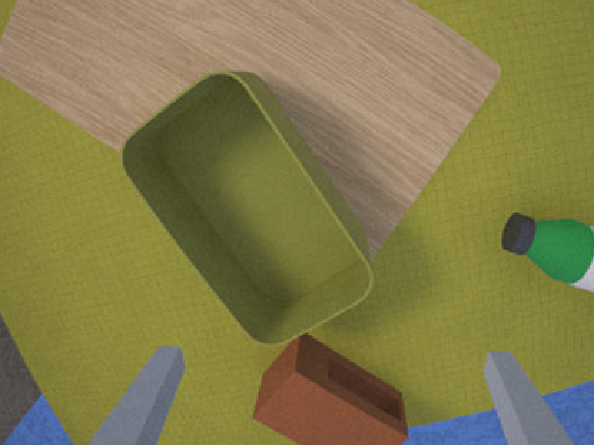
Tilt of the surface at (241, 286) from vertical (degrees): 0°
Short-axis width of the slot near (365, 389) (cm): 3 cm
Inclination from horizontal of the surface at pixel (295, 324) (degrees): 90°
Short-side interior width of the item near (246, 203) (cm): 10 cm
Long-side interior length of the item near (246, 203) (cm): 17 cm
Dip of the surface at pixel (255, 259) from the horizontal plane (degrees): 0°
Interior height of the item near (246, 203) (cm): 7 cm
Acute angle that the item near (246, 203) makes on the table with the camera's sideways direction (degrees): 56°
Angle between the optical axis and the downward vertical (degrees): 19°
